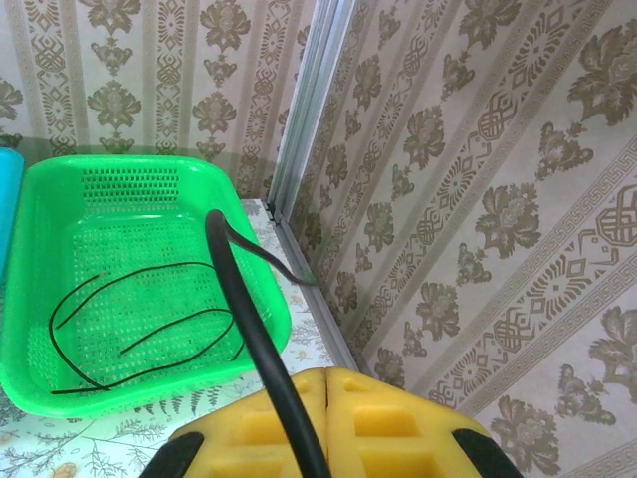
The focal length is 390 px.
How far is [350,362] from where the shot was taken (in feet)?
1.868

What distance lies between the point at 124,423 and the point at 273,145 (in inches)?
19.03

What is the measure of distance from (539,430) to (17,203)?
0.584 metres

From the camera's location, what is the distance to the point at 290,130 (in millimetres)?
679

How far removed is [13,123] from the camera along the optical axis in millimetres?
517

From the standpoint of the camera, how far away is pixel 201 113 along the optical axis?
23.91 inches

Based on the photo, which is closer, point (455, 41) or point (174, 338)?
point (455, 41)

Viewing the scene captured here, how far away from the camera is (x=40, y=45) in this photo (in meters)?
0.470

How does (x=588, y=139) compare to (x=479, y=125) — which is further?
(x=479, y=125)

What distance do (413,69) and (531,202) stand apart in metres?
0.214

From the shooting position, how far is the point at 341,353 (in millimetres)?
569

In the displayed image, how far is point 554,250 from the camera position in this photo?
1.027 ft

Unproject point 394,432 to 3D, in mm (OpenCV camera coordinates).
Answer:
(14, 37, 74)

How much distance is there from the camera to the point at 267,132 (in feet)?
2.221

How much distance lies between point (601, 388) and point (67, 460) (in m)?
0.468

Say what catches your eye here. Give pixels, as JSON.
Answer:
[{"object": "black cable", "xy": [239, 299]}]

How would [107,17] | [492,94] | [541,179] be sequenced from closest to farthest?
[541,179] → [492,94] → [107,17]

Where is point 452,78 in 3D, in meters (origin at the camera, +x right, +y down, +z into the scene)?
(0.134, -0.164, 0.395)
